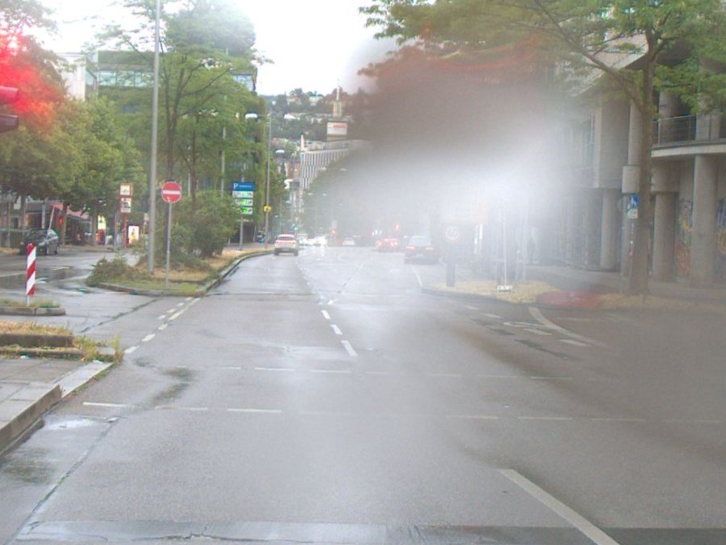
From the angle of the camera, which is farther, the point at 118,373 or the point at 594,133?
the point at 594,133

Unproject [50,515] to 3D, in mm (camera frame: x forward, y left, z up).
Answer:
(7465, 1794, -1331)

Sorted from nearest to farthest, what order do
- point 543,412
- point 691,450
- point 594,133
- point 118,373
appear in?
point 691,450 → point 543,412 → point 118,373 → point 594,133

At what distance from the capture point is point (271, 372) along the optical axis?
1590cm

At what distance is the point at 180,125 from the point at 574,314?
28349 mm

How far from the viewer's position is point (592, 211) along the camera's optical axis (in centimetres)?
7429

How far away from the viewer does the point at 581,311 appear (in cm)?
3354

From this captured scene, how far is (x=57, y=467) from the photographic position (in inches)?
356

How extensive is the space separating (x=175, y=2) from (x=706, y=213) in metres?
20.4

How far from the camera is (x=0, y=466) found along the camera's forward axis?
9.23 metres

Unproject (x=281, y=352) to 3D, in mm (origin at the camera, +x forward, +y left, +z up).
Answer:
(18963, 1187, -1110)

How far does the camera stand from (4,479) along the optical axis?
27.8 feet

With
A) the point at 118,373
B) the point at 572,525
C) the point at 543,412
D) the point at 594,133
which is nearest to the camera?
the point at 572,525

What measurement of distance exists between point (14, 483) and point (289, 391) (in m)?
5.88

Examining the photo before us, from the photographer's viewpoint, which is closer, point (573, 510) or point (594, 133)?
point (573, 510)

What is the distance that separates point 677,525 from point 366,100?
3479cm

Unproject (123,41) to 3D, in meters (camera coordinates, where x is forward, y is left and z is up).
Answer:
(48.75, 9.02, 8.27)

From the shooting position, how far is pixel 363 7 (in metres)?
46.3

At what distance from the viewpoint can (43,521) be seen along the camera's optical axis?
7.32m

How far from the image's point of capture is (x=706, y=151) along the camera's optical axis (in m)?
46.2

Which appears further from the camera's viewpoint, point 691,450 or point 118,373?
point 118,373

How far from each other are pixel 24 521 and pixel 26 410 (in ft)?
11.0

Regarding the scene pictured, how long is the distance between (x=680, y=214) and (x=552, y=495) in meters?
46.1
